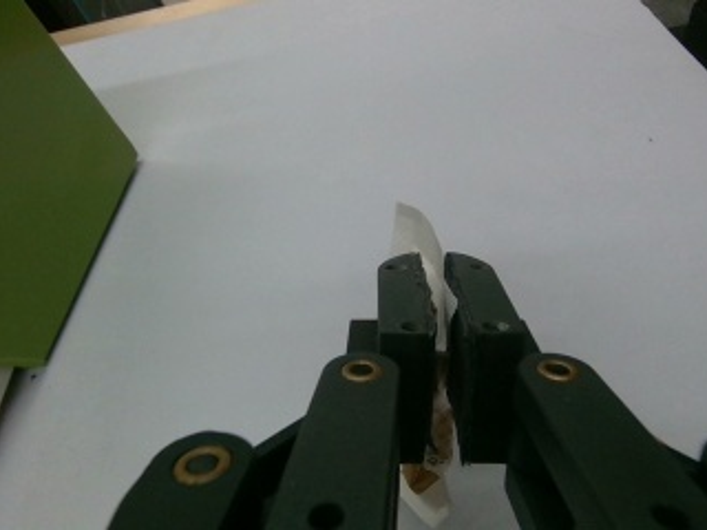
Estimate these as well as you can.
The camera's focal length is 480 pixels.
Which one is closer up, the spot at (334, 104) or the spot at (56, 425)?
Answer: the spot at (56, 425)
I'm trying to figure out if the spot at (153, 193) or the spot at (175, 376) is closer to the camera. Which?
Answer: the spot at (175, 376)
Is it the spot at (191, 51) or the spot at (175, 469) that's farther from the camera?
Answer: the spot at (191, 51)
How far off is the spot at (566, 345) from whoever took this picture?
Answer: 139 millimetres
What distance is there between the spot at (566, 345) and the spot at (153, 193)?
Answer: 201 millimetres
